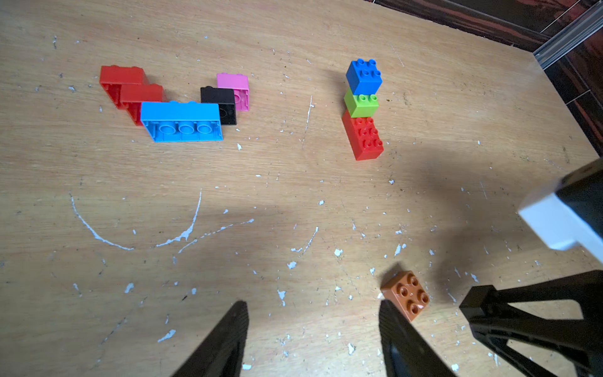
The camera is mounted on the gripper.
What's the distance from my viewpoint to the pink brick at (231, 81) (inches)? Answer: 8.8 inches
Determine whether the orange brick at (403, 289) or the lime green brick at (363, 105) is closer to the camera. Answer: The orange brick
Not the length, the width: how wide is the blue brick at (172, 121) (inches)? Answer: 1.5 inches
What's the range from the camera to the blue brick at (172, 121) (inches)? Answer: 7.5 inches
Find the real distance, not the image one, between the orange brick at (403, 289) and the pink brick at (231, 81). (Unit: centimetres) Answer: 26.3 centimetres
